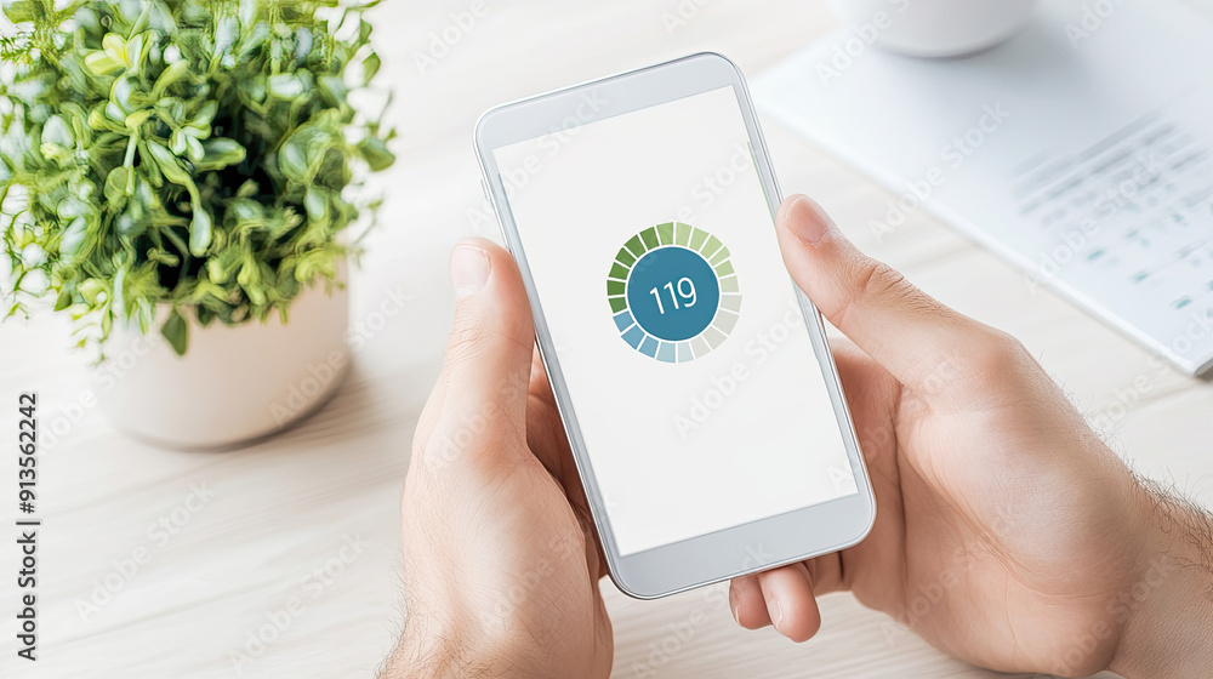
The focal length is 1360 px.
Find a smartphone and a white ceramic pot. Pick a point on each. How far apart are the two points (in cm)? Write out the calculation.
Smartphone: at (675, 325), depth ~ 40.7 cm
White ceramic pot: at (226, 376), depth ~ 40.7 cm
Gap in the image plane ~ 13.5 cm
Depth gap = 40.7 - 40.7 = 0.0 cm
Distance = sqrt(gap in the image plane**2 + depth gap**2) = sqrt(13.5**2 + 0.0**2) = 13.5 cm
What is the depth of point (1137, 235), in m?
0.457
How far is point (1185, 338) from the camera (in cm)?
43.8
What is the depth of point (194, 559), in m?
0.425
